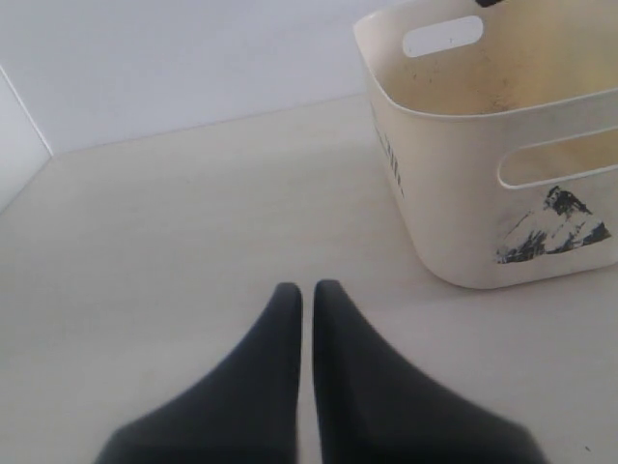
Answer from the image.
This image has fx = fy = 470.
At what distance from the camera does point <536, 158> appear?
0.457 metres.
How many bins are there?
There is one bin.
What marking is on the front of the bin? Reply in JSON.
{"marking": "dark, jagged mountain-like patch"}
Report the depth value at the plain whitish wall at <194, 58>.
0.650 metres.
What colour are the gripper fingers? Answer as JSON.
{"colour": "black"}
